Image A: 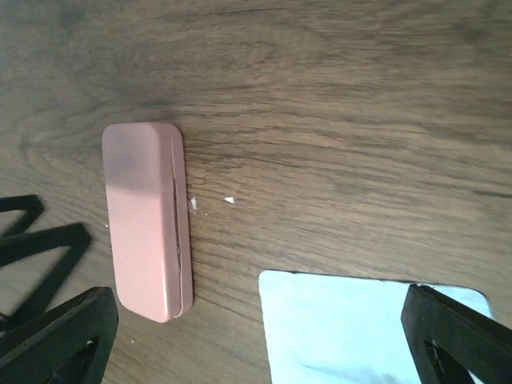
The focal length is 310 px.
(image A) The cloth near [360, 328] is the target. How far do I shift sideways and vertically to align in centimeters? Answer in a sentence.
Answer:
6.6 cm right and 9.3 cm down should do it.
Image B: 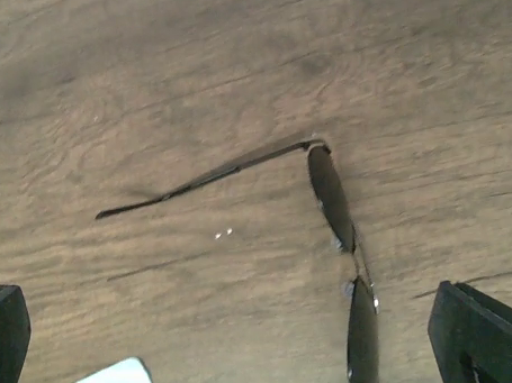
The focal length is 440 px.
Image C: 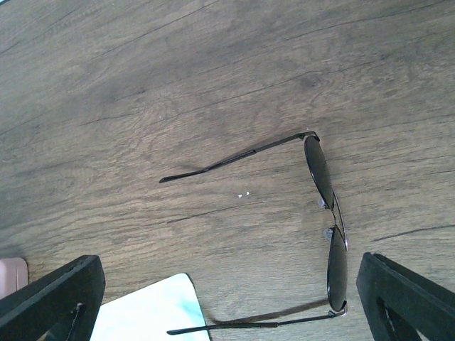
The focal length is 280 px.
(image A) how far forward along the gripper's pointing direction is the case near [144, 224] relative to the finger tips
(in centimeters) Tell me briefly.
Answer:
Close to 14.0 cm.
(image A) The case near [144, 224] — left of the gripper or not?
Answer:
Yes
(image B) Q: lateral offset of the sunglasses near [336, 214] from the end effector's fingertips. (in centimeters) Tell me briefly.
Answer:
5.7 cm right, approximately.
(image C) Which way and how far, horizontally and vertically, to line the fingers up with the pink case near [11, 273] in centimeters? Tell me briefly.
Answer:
25.6 cm left and 17.5 cm down, roughly.
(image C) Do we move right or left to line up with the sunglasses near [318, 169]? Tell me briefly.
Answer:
Right, that's it.
